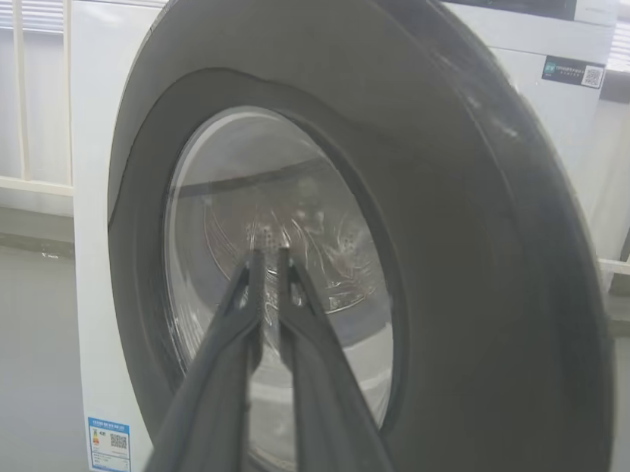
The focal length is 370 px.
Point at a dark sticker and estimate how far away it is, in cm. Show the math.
Pixel: (572, 71)
Opposite edges: (544, 67), (603, 77)
Apparent size = √((603 - 544)² + (77 - 67)²) = 60 px
Actual size ≈ 6.5 cm
Depth = focal length × actual size / apparent size = 370 × 6.5 / 60 = 40.1 cm
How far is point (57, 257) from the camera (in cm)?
137.6
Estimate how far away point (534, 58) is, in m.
0.384
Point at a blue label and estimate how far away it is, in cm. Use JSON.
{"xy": [108, 445], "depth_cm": 57.2}
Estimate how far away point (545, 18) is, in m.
0.375
